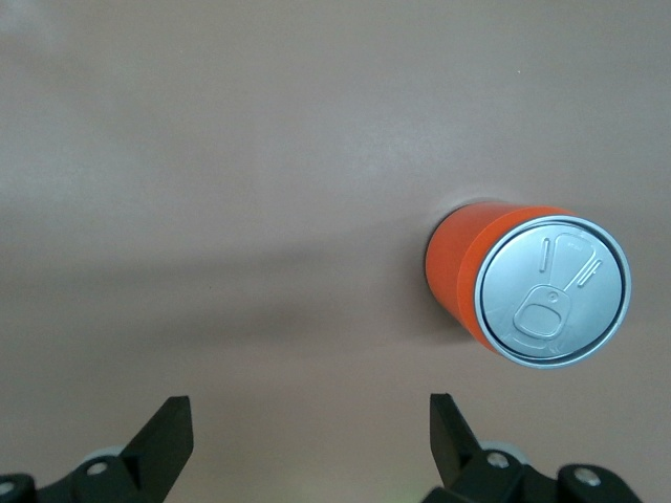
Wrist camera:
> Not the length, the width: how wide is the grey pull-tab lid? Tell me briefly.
Probably around 16.2 centimeters.
